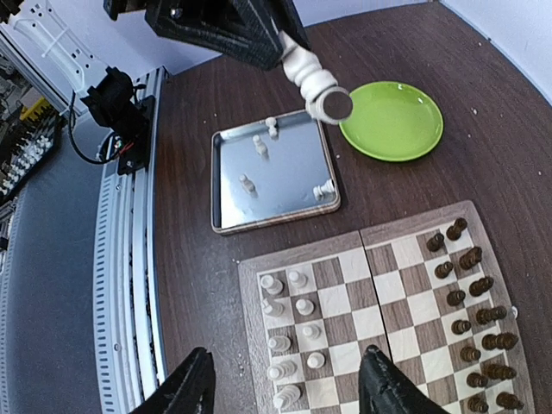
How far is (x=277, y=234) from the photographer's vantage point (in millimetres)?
363

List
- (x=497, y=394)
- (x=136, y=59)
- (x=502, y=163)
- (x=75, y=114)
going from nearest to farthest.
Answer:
1. (x=497, y=394)
2. (x=502, y=163)
3. (x=136, y=59)
4. (x=75, y=114)

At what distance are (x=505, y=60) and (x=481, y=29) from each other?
0.131 meters

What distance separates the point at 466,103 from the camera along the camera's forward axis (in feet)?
1.250

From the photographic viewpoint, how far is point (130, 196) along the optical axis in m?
0.457

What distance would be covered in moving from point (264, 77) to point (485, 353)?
537mm

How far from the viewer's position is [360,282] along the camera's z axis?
0.943 ft

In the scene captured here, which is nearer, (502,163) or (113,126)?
(502,163)

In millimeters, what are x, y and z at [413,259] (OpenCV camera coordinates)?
(140, 57, 283)

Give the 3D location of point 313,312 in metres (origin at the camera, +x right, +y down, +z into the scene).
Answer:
(0.034, 0.111, 0.286)

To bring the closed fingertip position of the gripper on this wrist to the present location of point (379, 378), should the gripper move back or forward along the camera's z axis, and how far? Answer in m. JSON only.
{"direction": "back", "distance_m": 0.023}

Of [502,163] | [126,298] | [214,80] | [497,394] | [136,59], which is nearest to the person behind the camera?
[497,394]

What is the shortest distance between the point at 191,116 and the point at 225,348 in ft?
1.300

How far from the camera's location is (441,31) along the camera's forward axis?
47.1 centimetres

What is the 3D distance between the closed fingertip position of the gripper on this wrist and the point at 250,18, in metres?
0.142

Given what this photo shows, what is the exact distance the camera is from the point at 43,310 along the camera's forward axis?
0.396 metres

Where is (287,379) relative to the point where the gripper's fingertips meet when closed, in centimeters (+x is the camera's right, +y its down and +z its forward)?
(0.5, 12.2, 16.8)

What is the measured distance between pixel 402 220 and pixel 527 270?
0.179m

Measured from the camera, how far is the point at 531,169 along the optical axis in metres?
0.308

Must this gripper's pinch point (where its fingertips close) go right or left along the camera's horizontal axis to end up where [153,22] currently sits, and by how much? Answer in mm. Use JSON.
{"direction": "left", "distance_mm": 74}

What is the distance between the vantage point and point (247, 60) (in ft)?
0.428

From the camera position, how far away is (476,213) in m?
0.285

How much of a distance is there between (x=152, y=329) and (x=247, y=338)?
0.148 m

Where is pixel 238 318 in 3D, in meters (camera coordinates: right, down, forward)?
(-0.050, 0.134, 0.326)

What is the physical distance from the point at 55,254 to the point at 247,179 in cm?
41.3

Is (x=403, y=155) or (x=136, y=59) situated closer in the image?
(x=403, y=155)

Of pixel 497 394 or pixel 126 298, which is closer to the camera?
pixel 497 394
